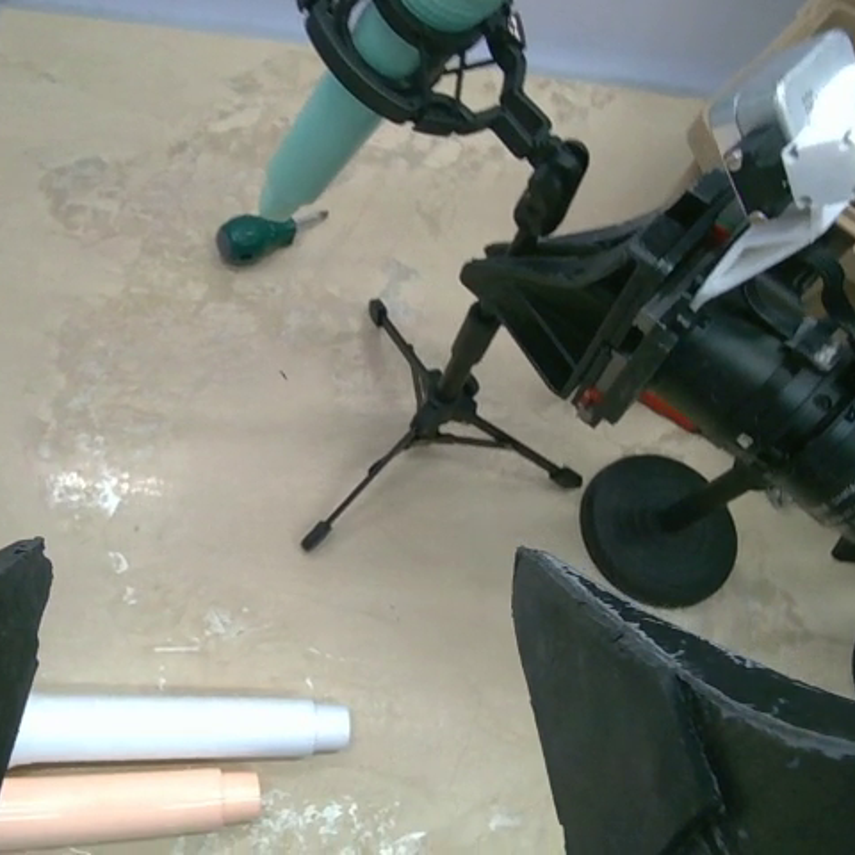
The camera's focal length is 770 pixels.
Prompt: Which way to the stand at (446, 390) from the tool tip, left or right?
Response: right

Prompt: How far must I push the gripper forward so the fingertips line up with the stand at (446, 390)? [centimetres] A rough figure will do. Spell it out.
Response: twenty-five centimetres

